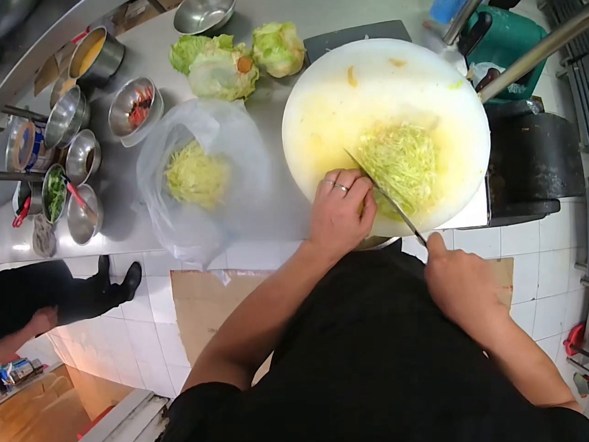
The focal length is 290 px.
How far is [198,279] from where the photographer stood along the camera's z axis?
1.476 metres

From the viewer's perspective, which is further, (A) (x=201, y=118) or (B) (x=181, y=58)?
(B) (x=181, y=58)

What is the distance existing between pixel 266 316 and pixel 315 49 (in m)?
0.510

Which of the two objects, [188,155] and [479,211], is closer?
[479,211]

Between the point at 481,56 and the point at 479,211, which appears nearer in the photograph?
the point at 479,211

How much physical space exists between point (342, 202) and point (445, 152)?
0.204m

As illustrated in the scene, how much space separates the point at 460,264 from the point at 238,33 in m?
0.701

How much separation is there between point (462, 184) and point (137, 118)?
2.356 feet

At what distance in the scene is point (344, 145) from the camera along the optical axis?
0.448 metres

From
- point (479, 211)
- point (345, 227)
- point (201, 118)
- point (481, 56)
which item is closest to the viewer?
point (345, 227)

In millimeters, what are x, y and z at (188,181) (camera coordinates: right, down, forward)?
(-223, -84, 563)

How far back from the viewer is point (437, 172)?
41.8 centimetres

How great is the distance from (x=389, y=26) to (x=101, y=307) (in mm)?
1843

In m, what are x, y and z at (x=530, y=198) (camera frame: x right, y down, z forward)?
(0.557, -0.066, 0.506)

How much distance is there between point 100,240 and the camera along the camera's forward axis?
63.7 centimetres

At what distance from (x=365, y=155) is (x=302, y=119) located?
12.3 cm

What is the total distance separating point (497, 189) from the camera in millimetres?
736

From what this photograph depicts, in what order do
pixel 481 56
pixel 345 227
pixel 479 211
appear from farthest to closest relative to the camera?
1. pixel 481 56
2. pixel 479 211
3. pixel 345 227

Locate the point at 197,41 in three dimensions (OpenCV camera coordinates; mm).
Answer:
(-233, -395, 517)

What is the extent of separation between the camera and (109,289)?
1421 mm

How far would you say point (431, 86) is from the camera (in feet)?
1.363

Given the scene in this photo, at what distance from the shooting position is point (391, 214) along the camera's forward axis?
0.426 m

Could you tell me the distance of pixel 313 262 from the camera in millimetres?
408
